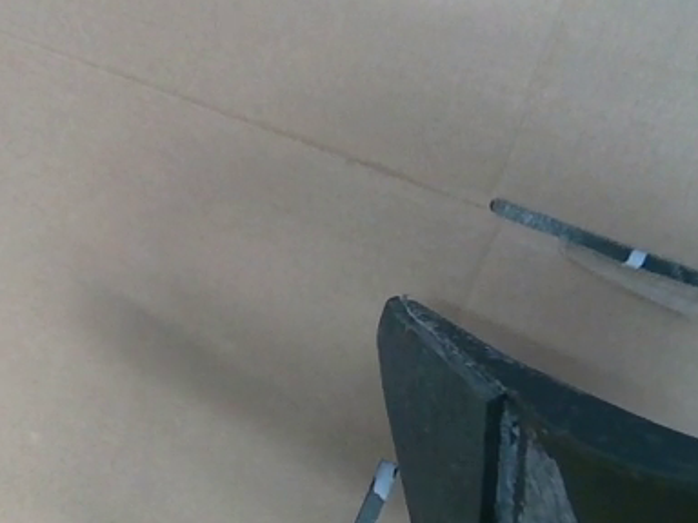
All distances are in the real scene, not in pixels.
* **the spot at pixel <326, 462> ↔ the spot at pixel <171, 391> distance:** 43mm
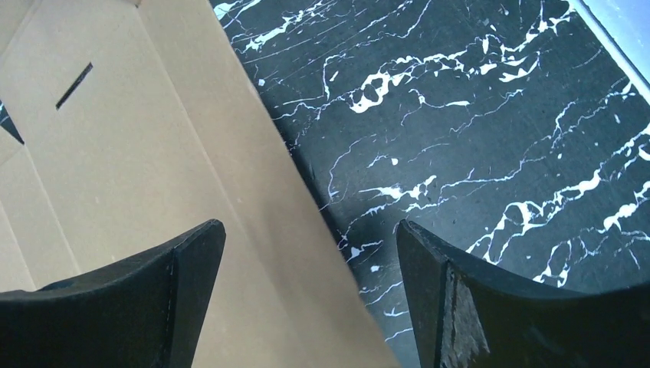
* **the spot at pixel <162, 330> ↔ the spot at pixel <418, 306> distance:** 82mm
